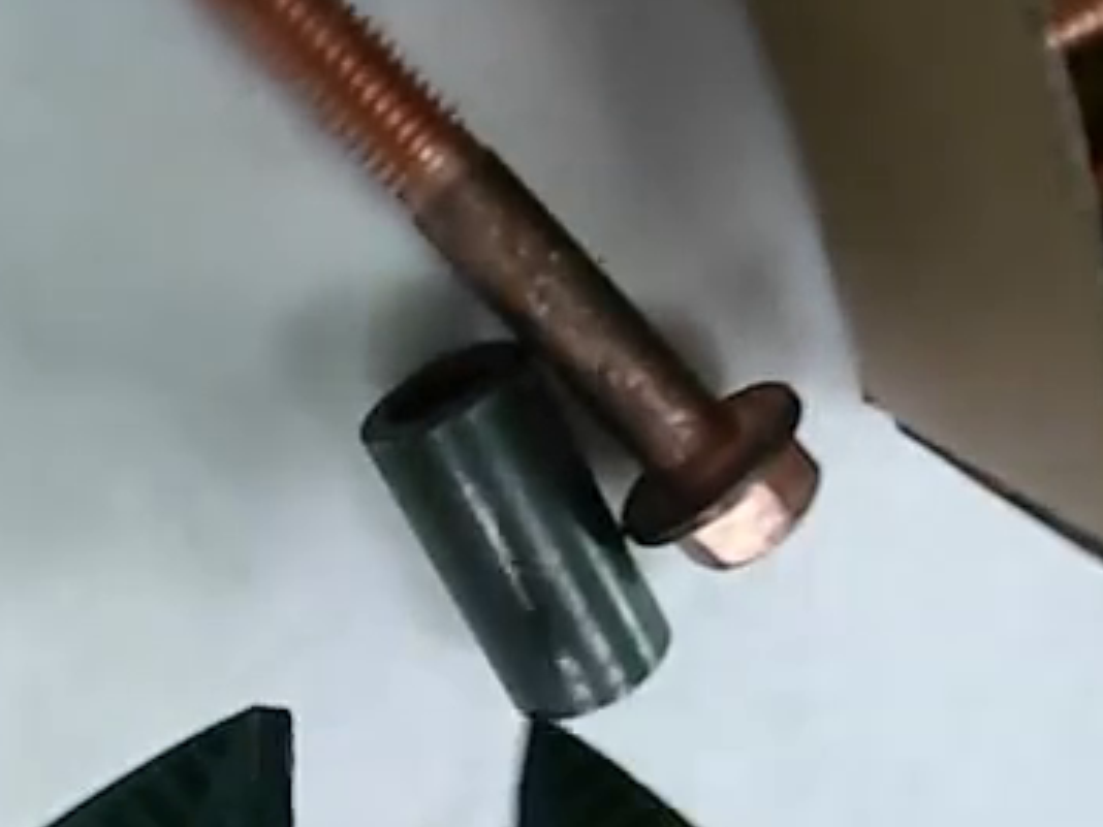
Prompt: I'd like the real length of the dark sleeve, please. Give it in cm.
Response: 3.8 cm

Prompt: What distance is the cardboard box from the camera at (cm)?
Response: 11.0 cm

Prompt: Tell me if the dark sleeve would slide into a 0.73 cm opening without touching the sides. Return a boolean.
Response: False

Prompt: Where along the depth axis is the dark sleeve, counting from the camera (cm)?
Response: 13.0 cm

